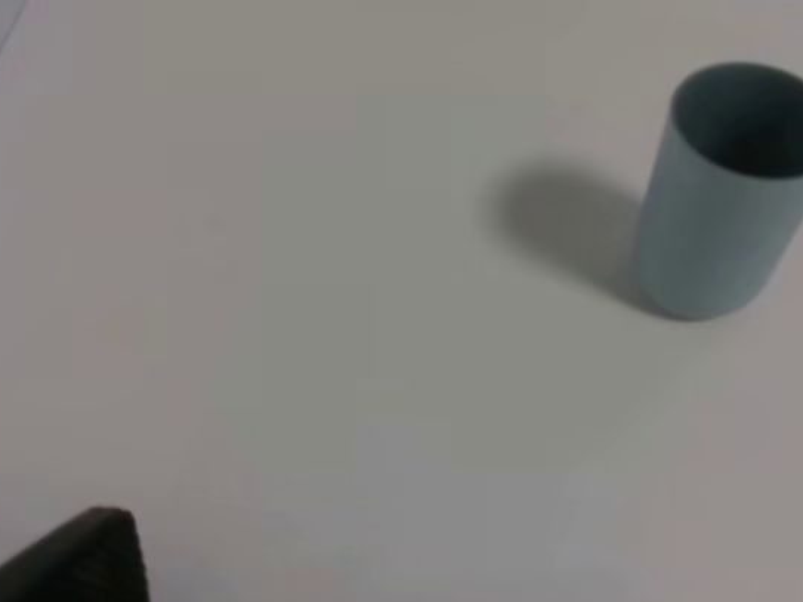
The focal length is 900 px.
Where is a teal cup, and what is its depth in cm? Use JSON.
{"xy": [751, 141], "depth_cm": 36.1}
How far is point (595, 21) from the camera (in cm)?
51.2
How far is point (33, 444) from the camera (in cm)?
33.2
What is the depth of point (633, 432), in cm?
34.8
